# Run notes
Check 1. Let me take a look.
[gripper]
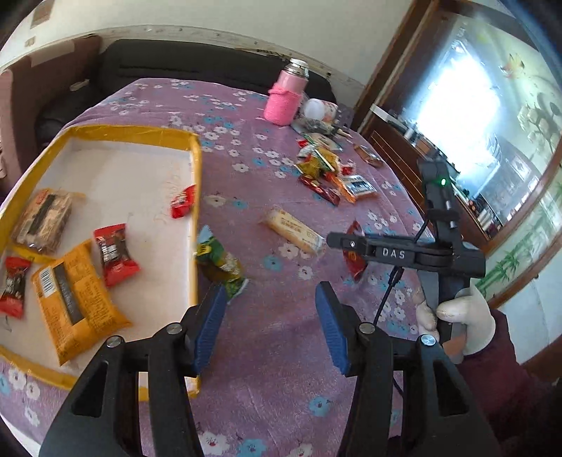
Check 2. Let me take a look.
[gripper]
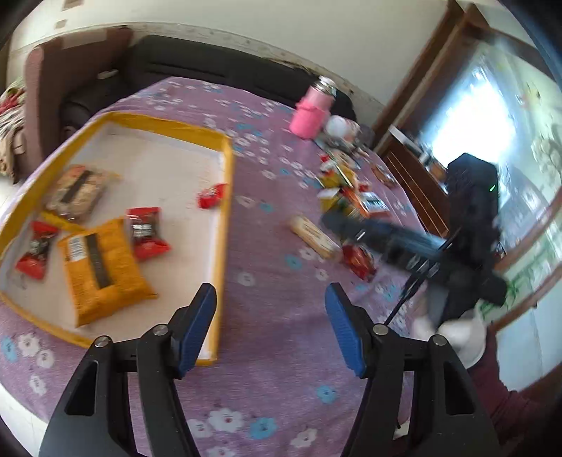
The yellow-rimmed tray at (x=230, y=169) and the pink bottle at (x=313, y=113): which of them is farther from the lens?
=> pink bottle
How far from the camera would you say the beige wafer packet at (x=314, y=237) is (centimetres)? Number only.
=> 29.4
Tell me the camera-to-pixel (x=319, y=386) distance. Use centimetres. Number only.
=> 16.7
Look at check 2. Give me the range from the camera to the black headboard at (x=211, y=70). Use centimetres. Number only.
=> 114.1
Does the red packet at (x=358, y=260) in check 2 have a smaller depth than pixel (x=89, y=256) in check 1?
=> no
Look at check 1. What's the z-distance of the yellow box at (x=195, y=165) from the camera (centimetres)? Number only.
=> 24.9
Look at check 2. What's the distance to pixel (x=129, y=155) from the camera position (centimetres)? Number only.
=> 25.5
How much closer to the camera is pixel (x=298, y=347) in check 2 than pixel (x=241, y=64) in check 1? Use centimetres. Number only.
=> 97.6
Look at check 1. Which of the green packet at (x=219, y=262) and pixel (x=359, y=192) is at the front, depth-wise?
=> green packet at (x=219, y=262)
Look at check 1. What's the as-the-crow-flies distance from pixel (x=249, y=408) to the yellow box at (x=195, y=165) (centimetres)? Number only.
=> 26.3
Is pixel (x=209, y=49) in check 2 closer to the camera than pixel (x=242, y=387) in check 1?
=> no
